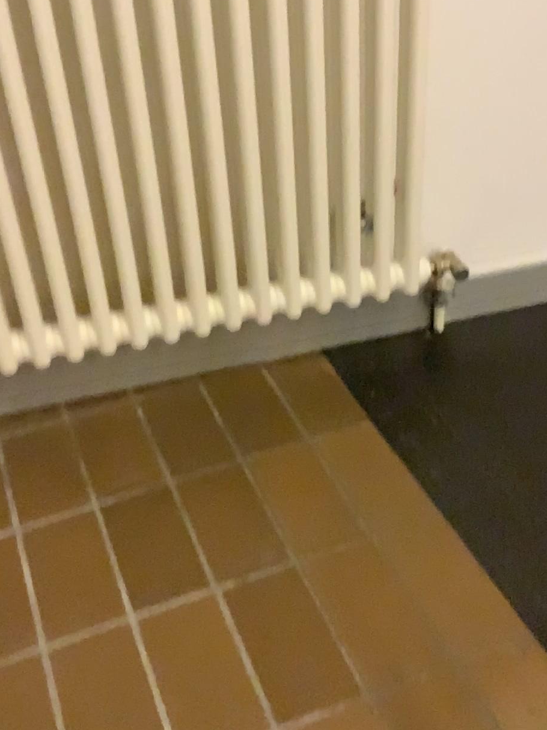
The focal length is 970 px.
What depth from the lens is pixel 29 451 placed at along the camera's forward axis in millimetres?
1409

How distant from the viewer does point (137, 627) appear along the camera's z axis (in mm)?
1117

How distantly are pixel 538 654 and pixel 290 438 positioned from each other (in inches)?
17.5

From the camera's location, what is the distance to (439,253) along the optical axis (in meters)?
1.51

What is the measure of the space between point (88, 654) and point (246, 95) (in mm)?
693

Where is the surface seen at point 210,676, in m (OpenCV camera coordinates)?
(-0.07, 0.34, 1.07)

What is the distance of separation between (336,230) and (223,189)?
0.18m

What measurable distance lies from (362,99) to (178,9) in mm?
278

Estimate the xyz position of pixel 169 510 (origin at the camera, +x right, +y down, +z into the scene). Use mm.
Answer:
(-135, 188, 1261)

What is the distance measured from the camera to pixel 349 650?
1091 millimetres

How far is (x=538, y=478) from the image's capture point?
1.30 metres

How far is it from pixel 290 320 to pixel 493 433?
0.34 m

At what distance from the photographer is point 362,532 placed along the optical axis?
1.23 meters

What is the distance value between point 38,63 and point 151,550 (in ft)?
1.97

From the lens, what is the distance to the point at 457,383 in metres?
1.47

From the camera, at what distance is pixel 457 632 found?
3.62 feet

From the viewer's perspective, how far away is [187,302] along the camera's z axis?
138 cm

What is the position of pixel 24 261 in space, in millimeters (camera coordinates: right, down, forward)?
(-336, -139, 1305)
